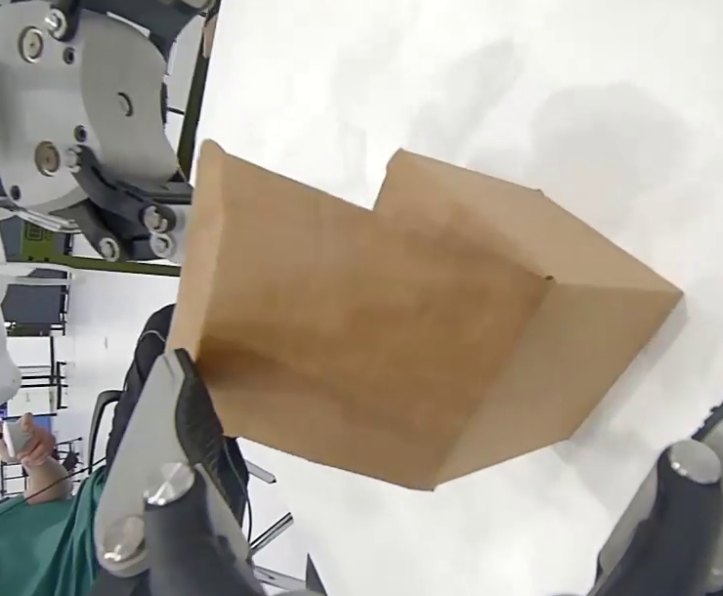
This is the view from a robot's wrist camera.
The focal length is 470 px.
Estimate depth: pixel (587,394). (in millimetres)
170 mm

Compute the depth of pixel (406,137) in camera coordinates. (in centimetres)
29.8 cm

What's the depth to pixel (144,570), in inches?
3.1 in

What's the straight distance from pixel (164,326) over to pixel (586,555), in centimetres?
89.8 cm

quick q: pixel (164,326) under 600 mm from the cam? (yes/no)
no

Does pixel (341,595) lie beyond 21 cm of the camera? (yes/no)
yes

